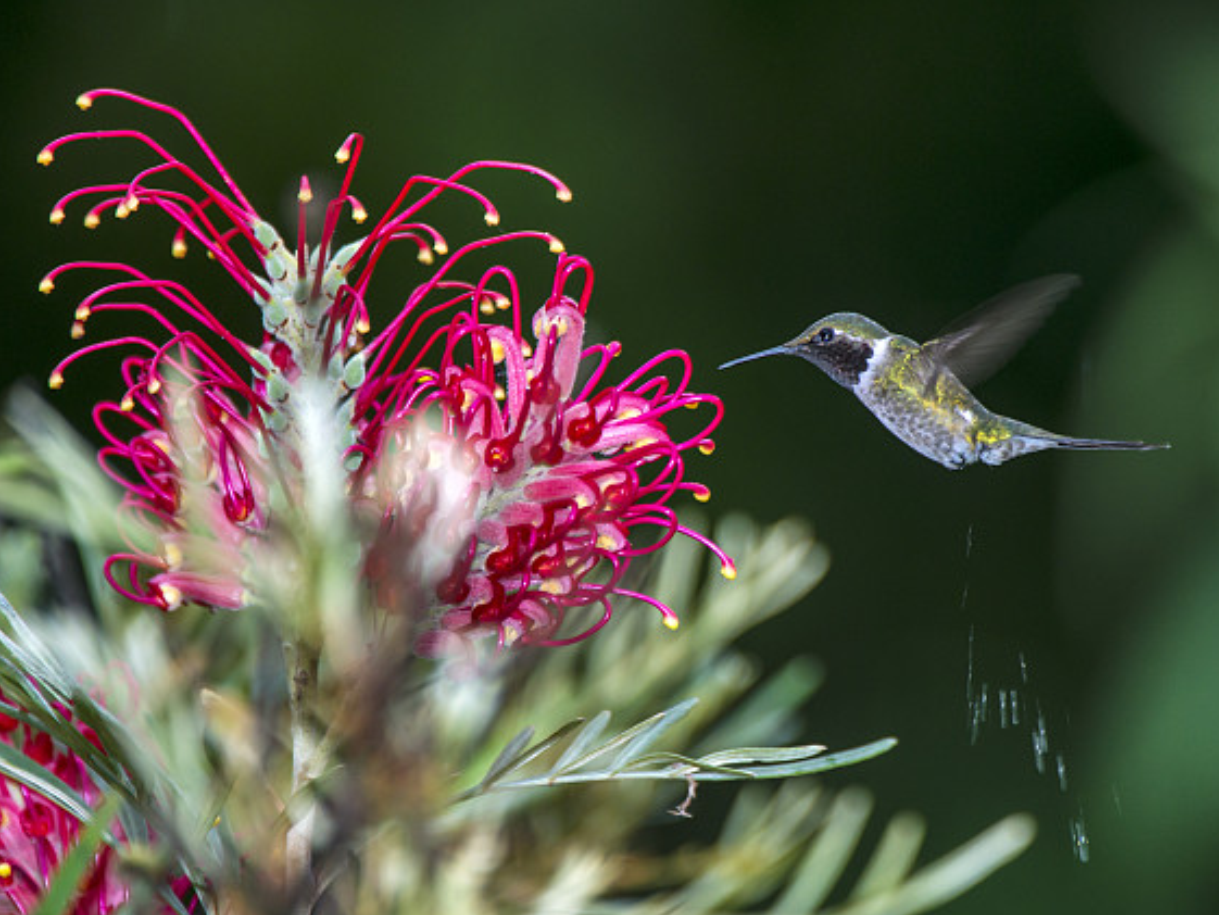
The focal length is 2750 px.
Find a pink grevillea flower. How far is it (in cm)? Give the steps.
Position in the image: (379, 409)
Edges: (46, 279), (731, 566)
Apparent size = √((731 - 46)² + (566 - 279)²) = 743 px
Real size ≈ 15.6 cm
Depth = focal length × real size / apparent size = 2750 × 15.6 / 743 = 57.7 cm
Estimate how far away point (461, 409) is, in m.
0.578
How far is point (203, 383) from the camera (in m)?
0.587
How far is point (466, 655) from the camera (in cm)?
56.8
